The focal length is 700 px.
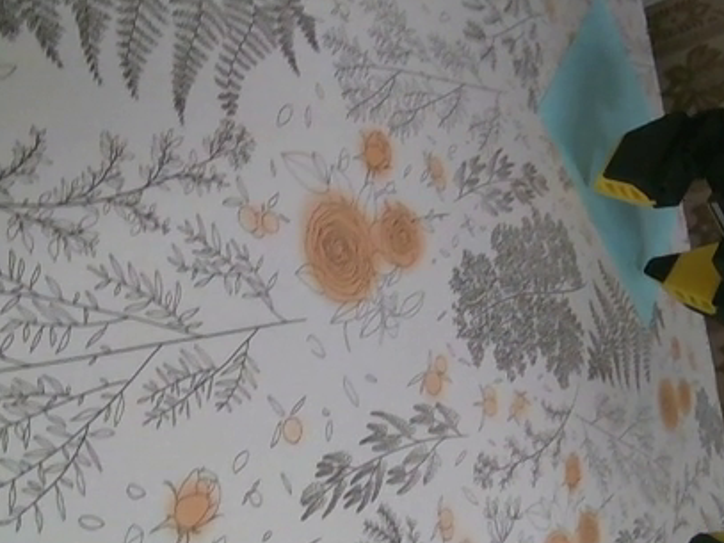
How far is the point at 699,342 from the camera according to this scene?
0.62 metres

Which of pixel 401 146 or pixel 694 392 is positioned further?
pixel 694 392

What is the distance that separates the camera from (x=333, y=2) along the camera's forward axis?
31.3 cm

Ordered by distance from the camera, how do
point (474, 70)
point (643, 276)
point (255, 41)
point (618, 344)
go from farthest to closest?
point (643, 276) → point (618, 344) → point (474, 70) → point (255, 41)

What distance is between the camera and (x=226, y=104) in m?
0.25

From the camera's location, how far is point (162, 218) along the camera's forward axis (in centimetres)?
22.2

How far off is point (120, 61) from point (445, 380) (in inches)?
7.63

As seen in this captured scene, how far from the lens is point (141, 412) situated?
202mm

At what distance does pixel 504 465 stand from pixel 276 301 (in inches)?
6.45

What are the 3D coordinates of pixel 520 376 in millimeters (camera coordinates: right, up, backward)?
(85, -57, -375)

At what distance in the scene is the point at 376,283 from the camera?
0.975 ft

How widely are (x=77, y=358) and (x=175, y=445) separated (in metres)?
0.04

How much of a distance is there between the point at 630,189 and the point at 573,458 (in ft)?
0.56

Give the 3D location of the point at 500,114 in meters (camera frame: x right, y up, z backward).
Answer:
(0.080, 0.091, -0.415)

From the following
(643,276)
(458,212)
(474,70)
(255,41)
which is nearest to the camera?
(255,41)

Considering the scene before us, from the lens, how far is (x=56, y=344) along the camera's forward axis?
0.19 meters

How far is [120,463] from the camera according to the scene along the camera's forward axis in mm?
194

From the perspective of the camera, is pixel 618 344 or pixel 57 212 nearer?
pixel 57 212

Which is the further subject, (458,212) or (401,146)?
(458,212)

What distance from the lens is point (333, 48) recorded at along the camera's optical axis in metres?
0.31

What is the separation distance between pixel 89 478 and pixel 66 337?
1.57 inches

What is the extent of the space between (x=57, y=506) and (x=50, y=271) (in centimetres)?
6.4

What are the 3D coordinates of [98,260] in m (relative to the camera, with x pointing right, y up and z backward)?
(-0.078, 0.003, -0.202)
